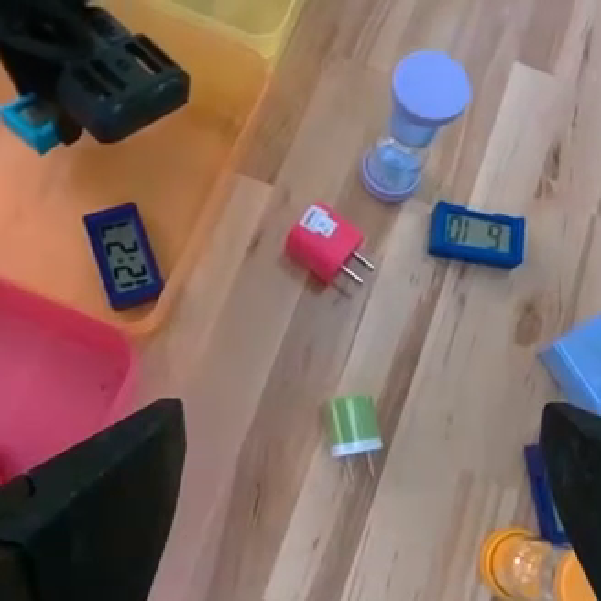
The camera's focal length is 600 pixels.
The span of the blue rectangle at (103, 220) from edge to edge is 3.5 cm.
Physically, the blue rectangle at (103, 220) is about 6.3 cm in length.
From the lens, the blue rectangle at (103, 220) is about 37.1 cm away.
